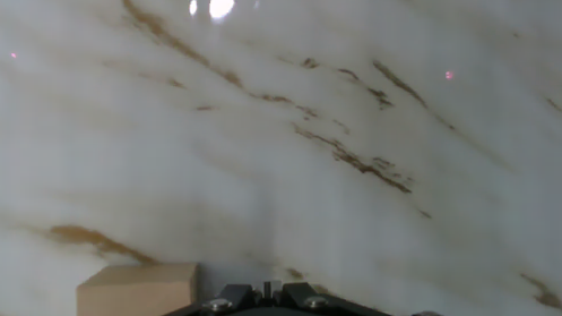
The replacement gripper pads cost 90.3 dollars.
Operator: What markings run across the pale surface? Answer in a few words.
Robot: Brown, diagonal streaky veins
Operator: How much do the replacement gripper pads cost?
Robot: The replacement gripper pads cost 90.3 dollars.
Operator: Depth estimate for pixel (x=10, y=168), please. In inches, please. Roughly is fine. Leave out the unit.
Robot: 12
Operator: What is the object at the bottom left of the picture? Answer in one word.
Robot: Block
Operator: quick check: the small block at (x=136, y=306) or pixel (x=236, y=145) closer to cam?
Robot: small block at (x=136, y=306)
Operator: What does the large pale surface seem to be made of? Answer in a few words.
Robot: Marble or polished stone
